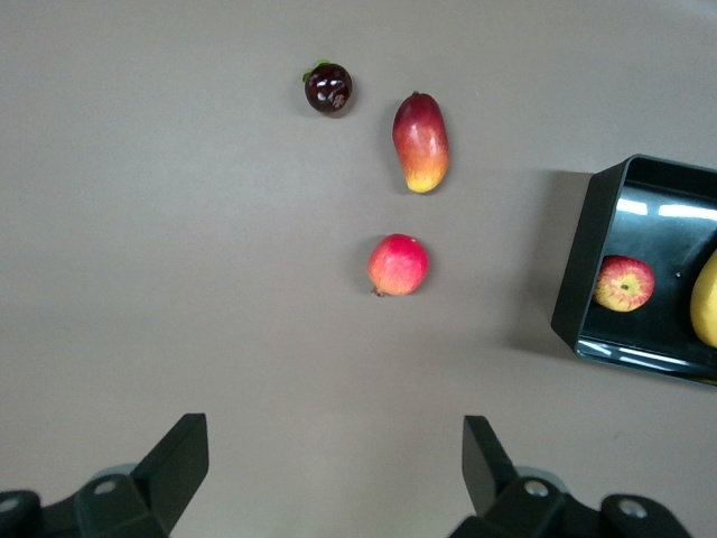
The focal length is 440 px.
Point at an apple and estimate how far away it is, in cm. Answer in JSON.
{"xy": [625, 279], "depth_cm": 52.5}
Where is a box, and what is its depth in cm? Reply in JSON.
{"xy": [648, 206], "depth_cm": 57.8}
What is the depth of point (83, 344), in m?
0.644
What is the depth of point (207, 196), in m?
0.608
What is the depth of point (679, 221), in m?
0.579
